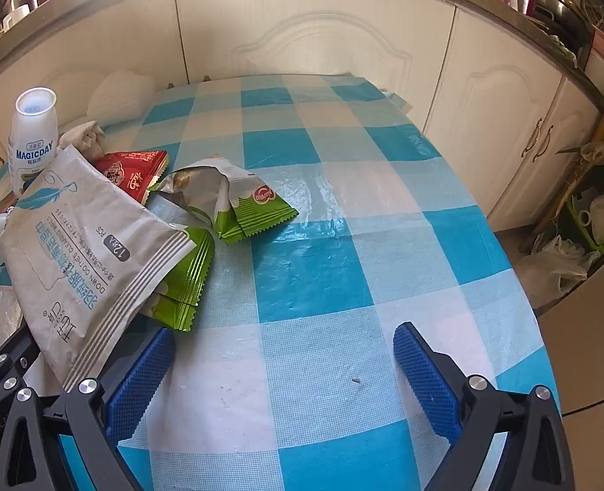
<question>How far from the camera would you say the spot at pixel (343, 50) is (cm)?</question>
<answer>30.8 centimeters</answer>
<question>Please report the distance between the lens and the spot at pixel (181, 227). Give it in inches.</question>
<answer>5.8 inches</answer>
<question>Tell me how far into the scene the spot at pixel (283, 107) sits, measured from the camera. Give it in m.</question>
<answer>0.251 meters</answer>
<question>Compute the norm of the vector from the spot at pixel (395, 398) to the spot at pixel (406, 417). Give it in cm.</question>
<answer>1.1 centimeters</answer>
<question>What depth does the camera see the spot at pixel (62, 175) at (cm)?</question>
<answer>11.1 centimeters</answer>
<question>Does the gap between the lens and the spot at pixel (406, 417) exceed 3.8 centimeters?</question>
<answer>Yes</answer>
